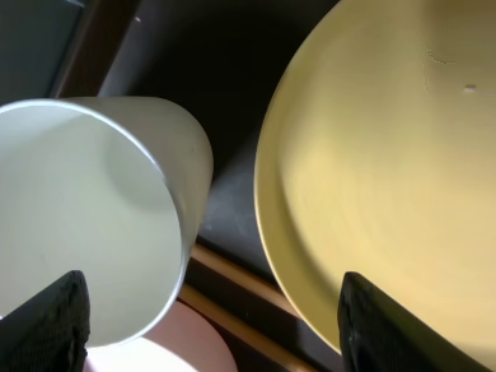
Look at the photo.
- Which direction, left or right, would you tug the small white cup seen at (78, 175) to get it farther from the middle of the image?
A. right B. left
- B
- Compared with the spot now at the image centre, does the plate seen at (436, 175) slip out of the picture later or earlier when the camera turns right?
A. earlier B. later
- B
